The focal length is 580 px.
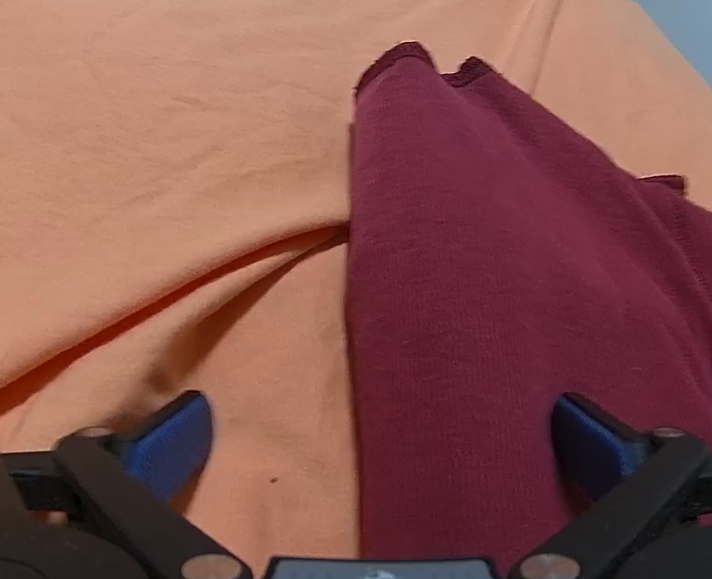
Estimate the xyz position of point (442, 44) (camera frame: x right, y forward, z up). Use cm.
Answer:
(5.1, 31.7, 14.4)

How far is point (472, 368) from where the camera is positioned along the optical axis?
0.133 m

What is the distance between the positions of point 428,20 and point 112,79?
0.218 meters

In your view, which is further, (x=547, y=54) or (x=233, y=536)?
(x=547, y=54)

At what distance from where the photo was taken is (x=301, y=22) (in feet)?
0.900

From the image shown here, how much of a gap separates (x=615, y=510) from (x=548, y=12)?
453 mm

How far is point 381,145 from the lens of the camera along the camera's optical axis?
0.183 m

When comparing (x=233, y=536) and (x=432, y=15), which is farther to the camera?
(x=432, y=15)

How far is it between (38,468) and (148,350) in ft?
0.167

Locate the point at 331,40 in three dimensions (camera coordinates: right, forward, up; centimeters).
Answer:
(-1.3, 27.2, 12.5)

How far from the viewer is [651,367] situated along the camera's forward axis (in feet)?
0.500

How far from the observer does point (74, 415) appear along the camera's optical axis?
0.383 ft

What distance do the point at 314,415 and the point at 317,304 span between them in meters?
0.036

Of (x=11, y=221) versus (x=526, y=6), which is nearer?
(x=11, y=221)

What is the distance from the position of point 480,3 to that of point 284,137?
0.266 meters

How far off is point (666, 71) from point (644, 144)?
177mm

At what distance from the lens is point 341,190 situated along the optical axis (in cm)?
19.8

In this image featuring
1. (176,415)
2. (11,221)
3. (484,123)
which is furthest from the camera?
(484,123)

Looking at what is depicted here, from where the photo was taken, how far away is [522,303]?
5.78 inches

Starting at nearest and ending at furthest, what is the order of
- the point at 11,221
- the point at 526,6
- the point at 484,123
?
1. the point at 11,221
2. the point at 484,123
3. the point at 526,6

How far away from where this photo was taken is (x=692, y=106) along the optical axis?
417 mm

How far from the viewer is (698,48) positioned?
143.6 centimetres

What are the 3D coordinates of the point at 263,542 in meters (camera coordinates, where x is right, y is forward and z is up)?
(-0.021, 0.123, -0.058)
